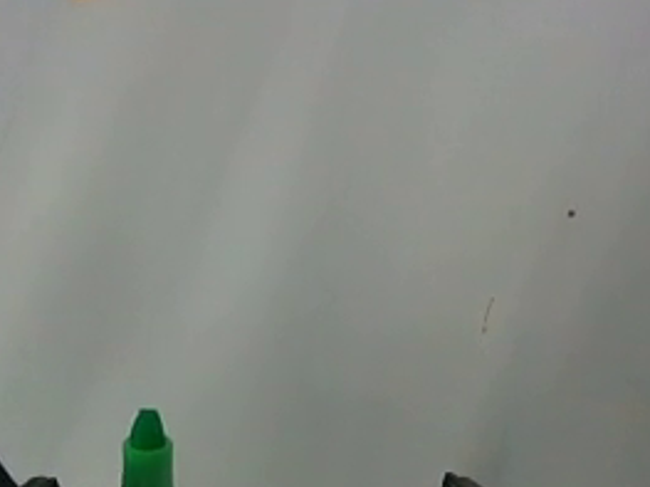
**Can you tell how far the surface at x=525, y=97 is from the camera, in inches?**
14.8 in.

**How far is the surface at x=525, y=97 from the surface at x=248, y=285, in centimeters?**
13.8 cm.

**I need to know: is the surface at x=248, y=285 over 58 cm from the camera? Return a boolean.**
False

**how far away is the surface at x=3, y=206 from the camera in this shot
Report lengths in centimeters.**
56.1 cm.

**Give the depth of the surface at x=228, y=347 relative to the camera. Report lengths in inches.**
16.4 in.

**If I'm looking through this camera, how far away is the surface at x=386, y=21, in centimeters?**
43.2 cm.

